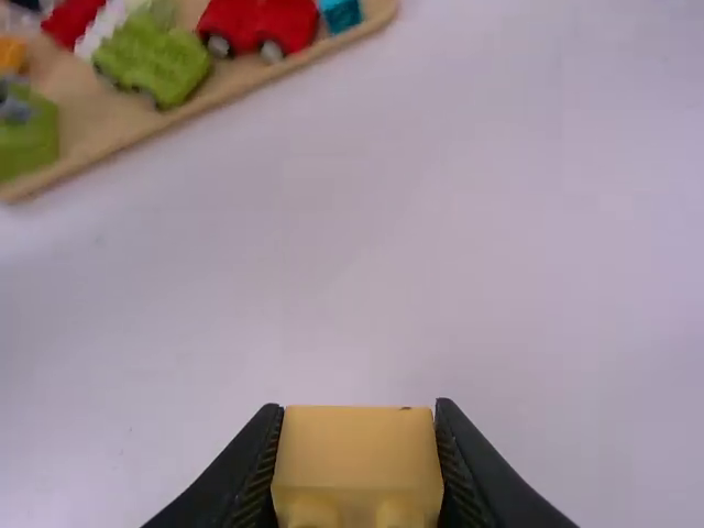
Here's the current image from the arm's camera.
### How far does the surface at (466,131) sit from the surface at (96,470)? Answer in a sentence.
The 3D distance between the surface at (96,470) and the surface at (466,131) comes to 12.7 in.

### How far does the surface at (20,351) sit from the surface at (100,88)? Answer in a sentence.
The 3D distance between the surface at (100,88) and the surface at (20,351) comes to 8.8 in.

### How far does the surface at (382,40) sit from the surface at (289,102)? Answer in a sentence.
The 3D distance between the surface at (289,102) and the surface at (382,40) comes to 3.5 in.

### Camera-wise, the surface at (373,453) or the surface at (96,470), which is closer? Answer in a sentence.
The nearer to the camera, of the surface at (373,453) and the surface at (96,470), is the surface at (373,453).

### How far back from the lens is the surface at (382,40)? Answer in a sentence.
From where the picture was taken, the surface at (382,40) is about 13.4 in away.

### Which of these is closer to the viewer: the surface at (100,88) or the surface at (466,131)? Answer in a sentence.
In the comparison between the surface at (100,88) and the surface at (466,131), the closer to the camera is the surface at (466,131).

### What's the depth of the surface at (289,102) in this frame? Answer in a sentence.
Measured from the camera, the surface at (289,102) is 13.1 in away.

